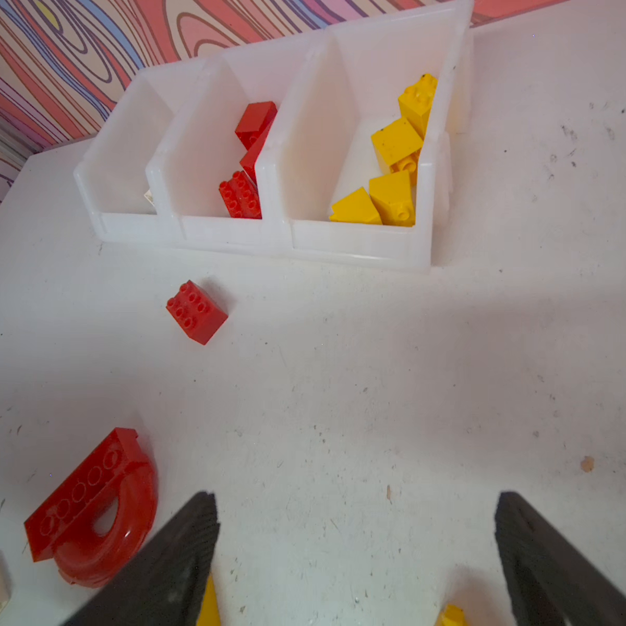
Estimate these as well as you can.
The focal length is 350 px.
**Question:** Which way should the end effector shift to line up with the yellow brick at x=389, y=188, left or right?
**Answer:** Going by the photo, right.

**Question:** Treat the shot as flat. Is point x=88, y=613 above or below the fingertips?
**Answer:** Point x=88, y=613 appears below the fingertips in the shot.

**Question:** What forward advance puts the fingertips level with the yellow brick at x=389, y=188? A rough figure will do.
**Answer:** 21 centimetres forward.

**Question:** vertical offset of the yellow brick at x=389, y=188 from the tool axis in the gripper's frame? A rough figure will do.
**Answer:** Around 5 centimetres up, I think.

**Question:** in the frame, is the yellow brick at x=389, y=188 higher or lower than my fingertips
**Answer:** The yellow brick at x=389, y=188 is higher in the frame.

